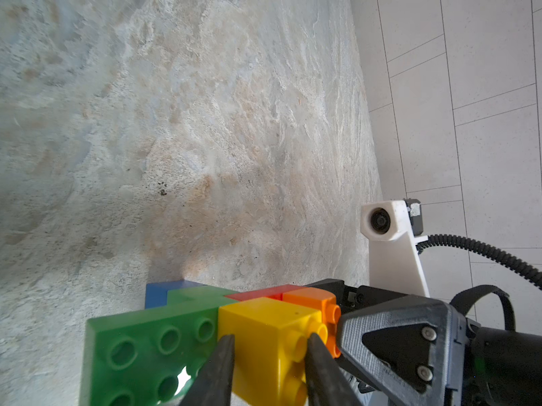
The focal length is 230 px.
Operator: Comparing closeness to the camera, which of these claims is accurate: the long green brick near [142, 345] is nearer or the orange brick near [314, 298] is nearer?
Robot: The long green brick is nearer
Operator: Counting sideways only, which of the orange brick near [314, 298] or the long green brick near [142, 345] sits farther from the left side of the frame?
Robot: The orange brick
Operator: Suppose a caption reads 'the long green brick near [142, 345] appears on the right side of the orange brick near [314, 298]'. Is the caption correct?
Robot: No
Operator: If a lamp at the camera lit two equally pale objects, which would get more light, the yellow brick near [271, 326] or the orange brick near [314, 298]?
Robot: The yellow brick
